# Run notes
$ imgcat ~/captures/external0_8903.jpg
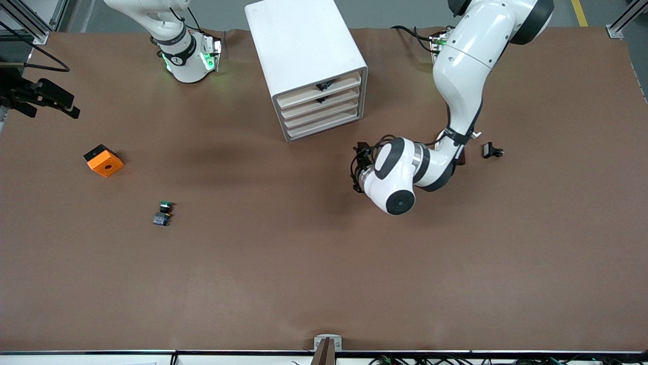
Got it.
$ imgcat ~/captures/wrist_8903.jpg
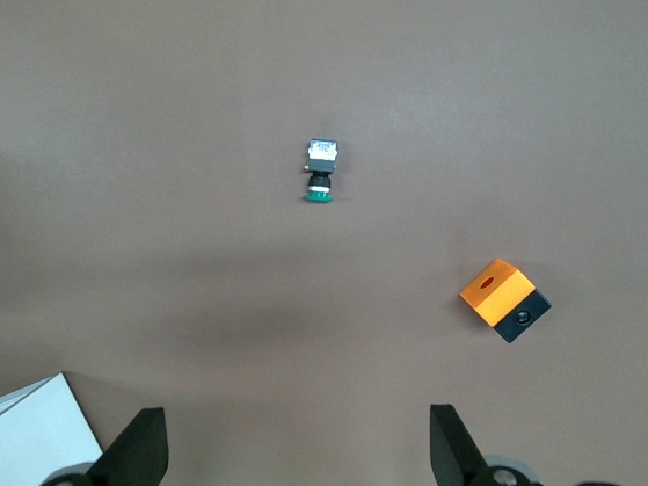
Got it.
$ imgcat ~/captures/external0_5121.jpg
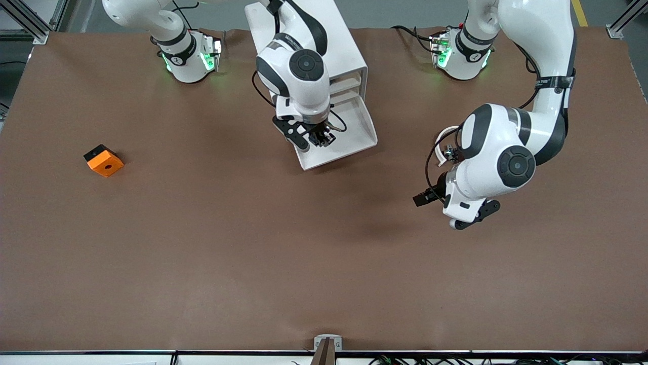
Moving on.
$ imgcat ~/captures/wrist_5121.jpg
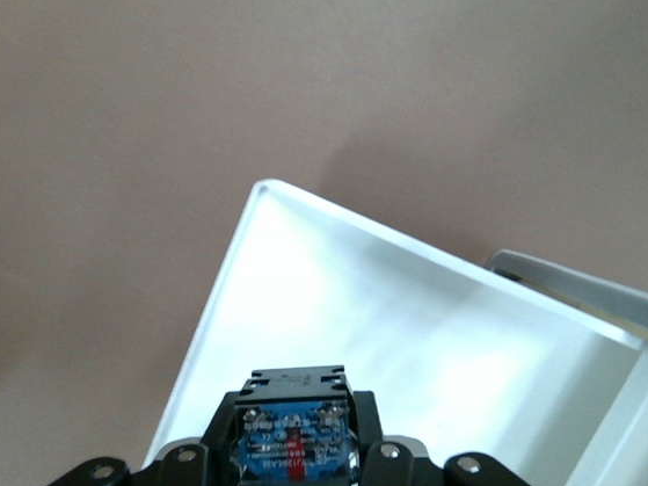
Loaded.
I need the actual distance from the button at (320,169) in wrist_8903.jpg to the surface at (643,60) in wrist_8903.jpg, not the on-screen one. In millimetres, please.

approximately 429 mm

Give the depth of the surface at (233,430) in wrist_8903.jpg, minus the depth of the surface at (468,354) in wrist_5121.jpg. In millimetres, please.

430 mm

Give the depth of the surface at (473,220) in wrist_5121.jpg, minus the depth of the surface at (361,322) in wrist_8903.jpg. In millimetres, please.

-331 mm

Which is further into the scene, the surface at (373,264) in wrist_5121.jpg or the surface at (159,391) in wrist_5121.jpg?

the surface at (159,391) in wrist_5121.jpg

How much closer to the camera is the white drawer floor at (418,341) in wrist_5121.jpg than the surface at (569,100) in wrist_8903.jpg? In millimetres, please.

333 mm

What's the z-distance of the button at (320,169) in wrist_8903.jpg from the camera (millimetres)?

approximately 575 mm

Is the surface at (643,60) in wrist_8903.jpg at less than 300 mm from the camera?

no

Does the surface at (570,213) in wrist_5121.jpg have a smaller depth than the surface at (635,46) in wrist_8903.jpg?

yes

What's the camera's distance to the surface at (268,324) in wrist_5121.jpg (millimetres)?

approximately 227 mm

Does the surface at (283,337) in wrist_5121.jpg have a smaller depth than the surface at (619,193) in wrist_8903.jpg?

yes

